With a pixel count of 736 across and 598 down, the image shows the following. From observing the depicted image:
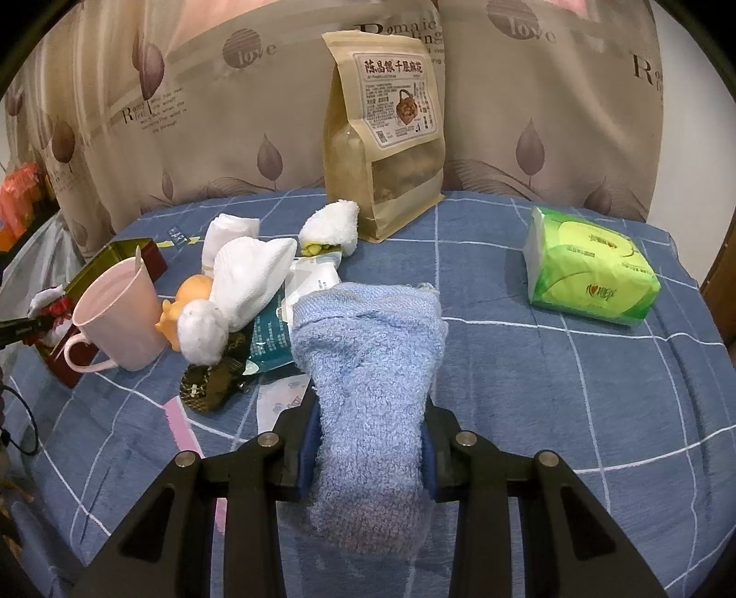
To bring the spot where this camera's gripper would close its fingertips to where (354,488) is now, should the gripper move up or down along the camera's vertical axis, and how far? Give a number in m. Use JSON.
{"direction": "down", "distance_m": 0.018}

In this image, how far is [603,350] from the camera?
0.183 meters

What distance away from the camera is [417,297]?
119mm

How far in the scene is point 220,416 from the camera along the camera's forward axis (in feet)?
0.575

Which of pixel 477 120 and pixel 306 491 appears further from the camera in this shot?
pixel 477 120

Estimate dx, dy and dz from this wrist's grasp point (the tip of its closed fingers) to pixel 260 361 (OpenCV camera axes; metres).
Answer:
(-0.076, -0.001, 0.060)

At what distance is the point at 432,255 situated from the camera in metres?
0.290

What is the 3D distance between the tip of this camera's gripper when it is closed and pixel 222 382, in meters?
0.113

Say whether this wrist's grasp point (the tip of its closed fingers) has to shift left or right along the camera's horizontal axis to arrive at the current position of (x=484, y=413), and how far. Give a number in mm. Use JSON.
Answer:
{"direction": "right", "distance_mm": 76}

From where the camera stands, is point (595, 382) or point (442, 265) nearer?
point (595, 382)

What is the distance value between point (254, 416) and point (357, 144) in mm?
254

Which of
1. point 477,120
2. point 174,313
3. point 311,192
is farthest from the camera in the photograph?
point 311,192

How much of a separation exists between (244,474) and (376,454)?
0.135 feet

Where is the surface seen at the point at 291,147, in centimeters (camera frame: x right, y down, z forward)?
(-13.0, -28.4, 42.0)

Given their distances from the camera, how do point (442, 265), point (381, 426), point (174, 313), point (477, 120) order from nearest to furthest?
point (381, 426) → point (174, 313) → point (442, 265) → point (477, 120)

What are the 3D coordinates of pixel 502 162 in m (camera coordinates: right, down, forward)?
(0.216, -0.238, 0.368)

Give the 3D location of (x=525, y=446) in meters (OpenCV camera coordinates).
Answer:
(0.100, 0.085, 0.144)

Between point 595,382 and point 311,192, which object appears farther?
point 311,192

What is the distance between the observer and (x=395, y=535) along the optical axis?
0.068 meters

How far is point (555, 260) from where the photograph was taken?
19.0 cm

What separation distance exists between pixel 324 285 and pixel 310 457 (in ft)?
0.501

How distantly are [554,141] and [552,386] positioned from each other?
0.384 meters

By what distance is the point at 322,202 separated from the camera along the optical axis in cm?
40.8

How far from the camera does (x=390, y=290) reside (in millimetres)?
121

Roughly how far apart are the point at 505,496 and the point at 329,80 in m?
0.486

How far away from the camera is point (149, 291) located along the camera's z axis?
0.678 ft

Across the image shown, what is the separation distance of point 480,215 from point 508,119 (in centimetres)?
17.2
